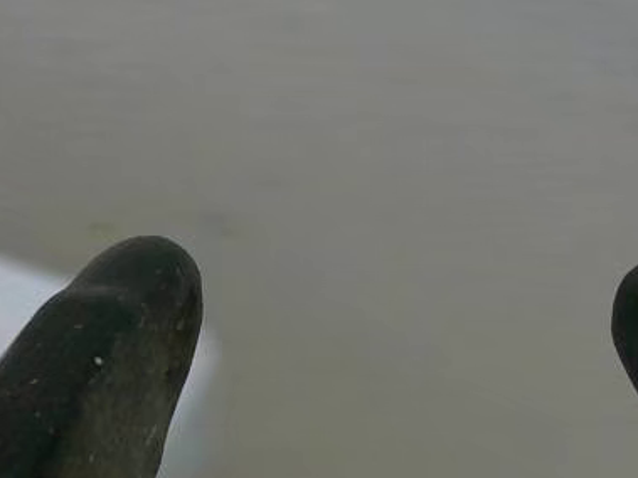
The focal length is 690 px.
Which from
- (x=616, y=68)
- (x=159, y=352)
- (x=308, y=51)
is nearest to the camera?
(x=159, y=352)

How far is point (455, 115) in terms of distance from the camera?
12.24 inches

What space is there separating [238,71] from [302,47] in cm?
3.5

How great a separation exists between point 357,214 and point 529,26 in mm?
122

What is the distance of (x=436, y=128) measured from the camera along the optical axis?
1.037 feet

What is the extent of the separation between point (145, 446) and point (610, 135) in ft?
0.88

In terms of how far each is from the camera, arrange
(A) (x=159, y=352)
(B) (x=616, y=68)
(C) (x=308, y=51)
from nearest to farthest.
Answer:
(A) (x=159, y=352) → (B) (x=616, y=68) → (C) (x=308, y=51)

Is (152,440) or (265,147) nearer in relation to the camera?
(152,440)

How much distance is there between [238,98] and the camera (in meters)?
0.34

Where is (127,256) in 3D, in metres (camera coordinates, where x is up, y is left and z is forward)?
(-0.002, 0.025, 0.093)

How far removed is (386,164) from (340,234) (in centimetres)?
4.7

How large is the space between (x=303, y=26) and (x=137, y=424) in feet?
0.86

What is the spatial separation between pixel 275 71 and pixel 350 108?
0.132ft

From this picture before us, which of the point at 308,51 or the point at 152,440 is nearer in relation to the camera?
the point at 152,440

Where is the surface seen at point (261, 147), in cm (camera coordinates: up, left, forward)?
(4.6, 2.8, 34.6)

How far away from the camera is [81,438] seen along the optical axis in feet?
0.21

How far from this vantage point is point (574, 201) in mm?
313

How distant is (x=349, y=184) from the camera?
1.120 feet

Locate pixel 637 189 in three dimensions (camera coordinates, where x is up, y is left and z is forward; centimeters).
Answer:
(2.2, -14.4, 30.2)

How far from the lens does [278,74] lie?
1.071 feet

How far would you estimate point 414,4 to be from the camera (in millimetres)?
294

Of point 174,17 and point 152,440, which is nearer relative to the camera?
point 152,440

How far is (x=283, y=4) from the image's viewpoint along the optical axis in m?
0.31
